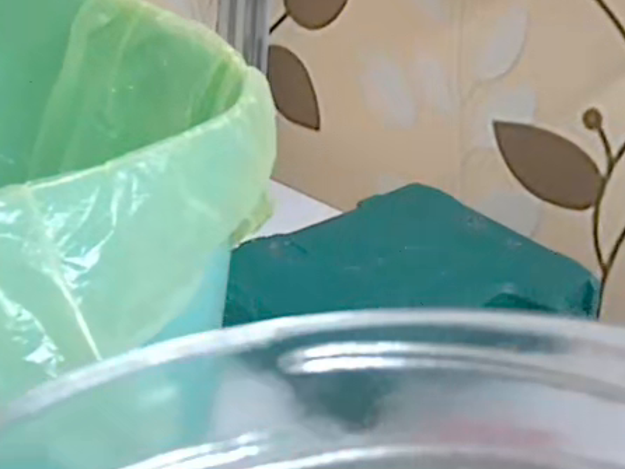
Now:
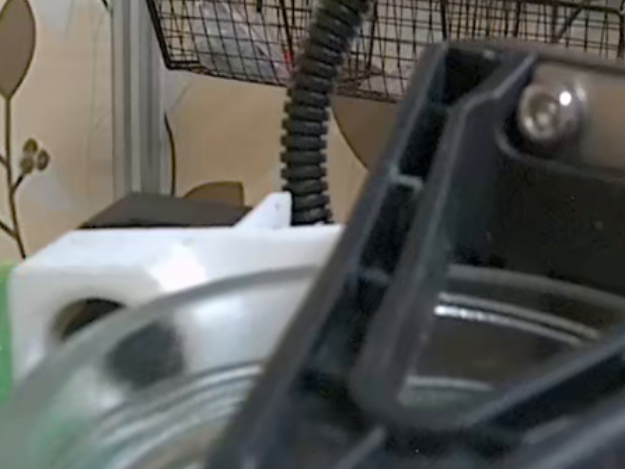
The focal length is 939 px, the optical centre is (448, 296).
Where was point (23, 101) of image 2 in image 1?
out of view
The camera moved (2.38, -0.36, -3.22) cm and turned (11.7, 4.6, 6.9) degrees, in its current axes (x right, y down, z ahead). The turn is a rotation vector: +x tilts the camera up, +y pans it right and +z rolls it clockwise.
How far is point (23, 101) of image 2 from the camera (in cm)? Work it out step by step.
Same point in image 1: out of view, so can't triangulate
Estimated depth ~ 79.6 cm
